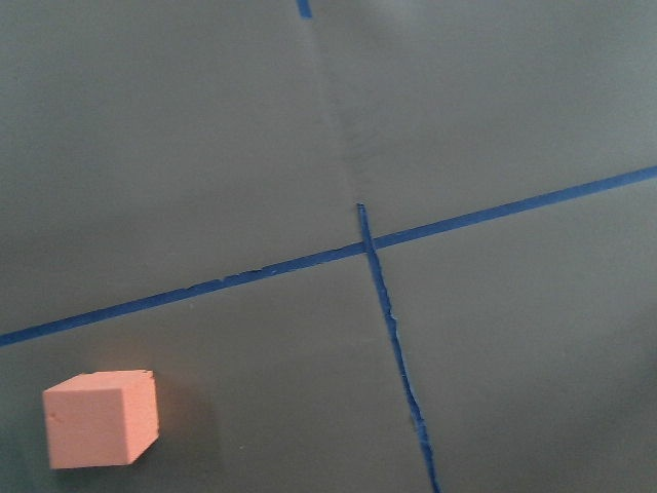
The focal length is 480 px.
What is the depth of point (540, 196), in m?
0.418
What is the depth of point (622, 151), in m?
0.417
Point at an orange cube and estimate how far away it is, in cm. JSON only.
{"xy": [101, 413], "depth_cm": 36.1}
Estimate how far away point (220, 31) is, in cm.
41.6
